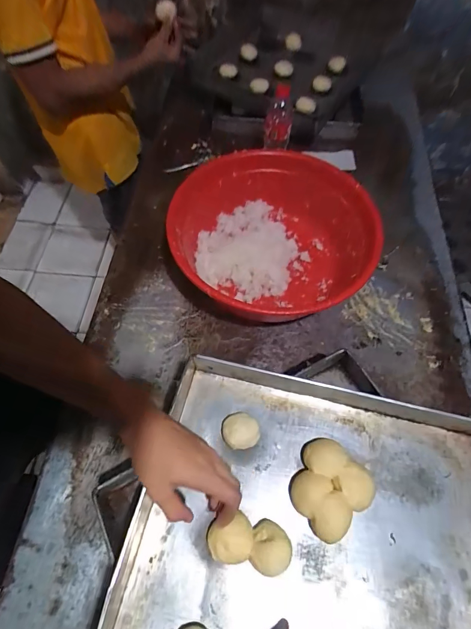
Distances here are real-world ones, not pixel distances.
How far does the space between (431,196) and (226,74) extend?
79.7cm

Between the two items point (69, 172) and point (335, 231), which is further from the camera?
point (69, 172)

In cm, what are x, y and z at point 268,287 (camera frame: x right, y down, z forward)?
(7.6, -6.1, 79.8)

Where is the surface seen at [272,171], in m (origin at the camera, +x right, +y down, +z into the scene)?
(0.089, -0.346, 0.842)

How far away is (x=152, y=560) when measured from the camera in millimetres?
454

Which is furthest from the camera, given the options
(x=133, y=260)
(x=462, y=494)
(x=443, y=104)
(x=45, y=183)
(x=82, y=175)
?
(x=45, y=183)

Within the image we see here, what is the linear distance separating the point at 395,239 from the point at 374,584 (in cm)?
74.2

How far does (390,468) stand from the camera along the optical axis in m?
0.521

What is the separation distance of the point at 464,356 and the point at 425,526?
0.405 metres

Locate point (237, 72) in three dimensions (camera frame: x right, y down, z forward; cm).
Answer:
(0.7, -78.0, 112.5)

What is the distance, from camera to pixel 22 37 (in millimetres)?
756

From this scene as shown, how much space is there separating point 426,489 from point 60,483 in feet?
1.933

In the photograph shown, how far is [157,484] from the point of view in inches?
14.69

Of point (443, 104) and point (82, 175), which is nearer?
point (82, 175)

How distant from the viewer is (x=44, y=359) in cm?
36.4

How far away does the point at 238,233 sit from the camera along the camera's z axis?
877 millimetres

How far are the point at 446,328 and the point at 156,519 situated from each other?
693 millimetres

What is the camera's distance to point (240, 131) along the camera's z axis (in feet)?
3.434

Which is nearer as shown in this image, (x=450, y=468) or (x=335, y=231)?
(x=450, y=468)

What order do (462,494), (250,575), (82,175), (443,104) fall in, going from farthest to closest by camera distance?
(443,104)
(82,175)
(462,494)
(250,575)

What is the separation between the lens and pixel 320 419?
1.800 feet

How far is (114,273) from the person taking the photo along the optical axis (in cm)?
81.4

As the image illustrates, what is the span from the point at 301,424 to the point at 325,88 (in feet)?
3.629
